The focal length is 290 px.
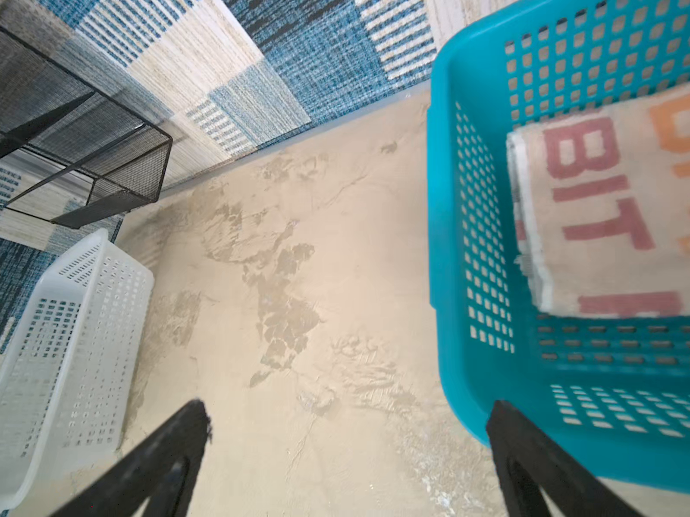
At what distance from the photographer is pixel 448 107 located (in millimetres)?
204

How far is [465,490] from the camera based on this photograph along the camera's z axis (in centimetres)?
21.2

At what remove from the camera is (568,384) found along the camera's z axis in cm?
19.2

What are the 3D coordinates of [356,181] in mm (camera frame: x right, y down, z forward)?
(15, -93, 373)

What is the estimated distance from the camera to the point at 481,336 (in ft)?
0.561

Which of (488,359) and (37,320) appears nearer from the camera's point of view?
(488,359)

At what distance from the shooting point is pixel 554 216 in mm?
193

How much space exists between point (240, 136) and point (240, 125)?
0.025m

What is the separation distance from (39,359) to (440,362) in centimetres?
73.7

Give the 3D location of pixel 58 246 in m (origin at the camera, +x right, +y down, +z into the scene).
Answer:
(-0.679, -0.028, 0.697)

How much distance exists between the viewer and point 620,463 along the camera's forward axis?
0.107m

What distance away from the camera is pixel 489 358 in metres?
0.173

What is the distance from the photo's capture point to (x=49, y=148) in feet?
1.915

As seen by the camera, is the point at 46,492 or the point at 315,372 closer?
the point at 315,372

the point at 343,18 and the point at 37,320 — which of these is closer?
the point at 343,18

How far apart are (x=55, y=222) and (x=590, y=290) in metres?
0.871

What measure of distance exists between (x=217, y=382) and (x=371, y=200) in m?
0.293
